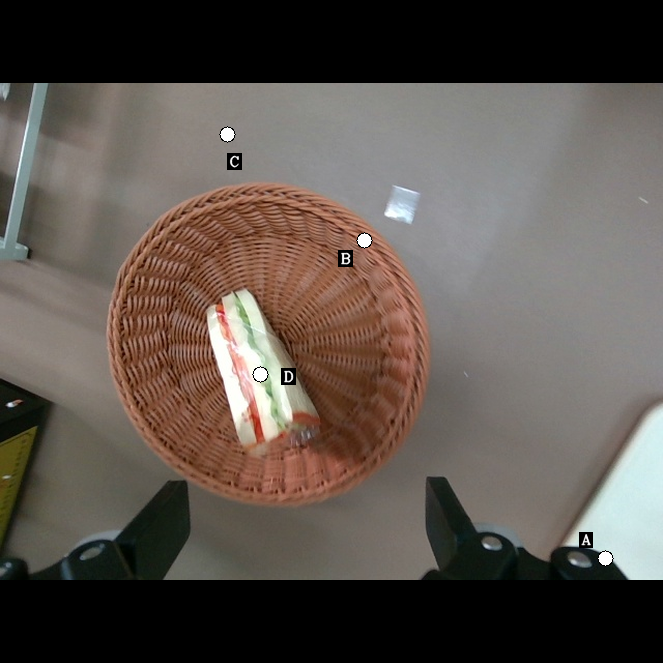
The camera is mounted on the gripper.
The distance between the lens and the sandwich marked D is 32.1 cm.
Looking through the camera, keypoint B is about 33.1 cm away.
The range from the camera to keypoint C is 38.3 cm.
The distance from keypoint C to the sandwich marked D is 23.7 cm.
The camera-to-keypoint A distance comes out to 9.2 cm.
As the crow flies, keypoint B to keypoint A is 27.5 cm.
